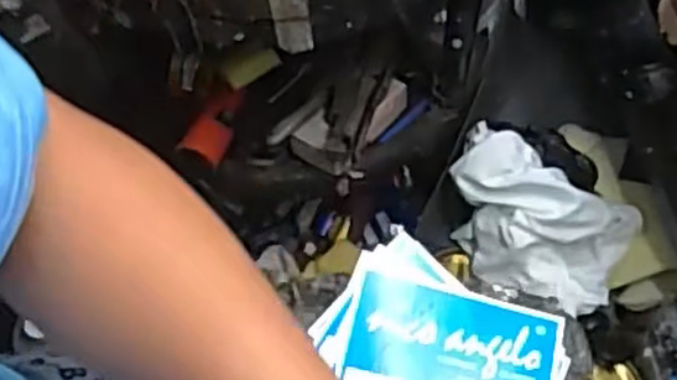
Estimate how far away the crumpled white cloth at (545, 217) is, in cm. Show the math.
Opposite edges: (449, 169), (628, 247)
Physical span ≈ 20.5 cm
Span in pixels = sqrt((628 - 449)^2 + (247 - 169)^2) = 195 px
Focal length ≈ 850 px
Distance = focal length * physical span / span in pixels = 850 * 20.5 / 195 = 89.4 cm
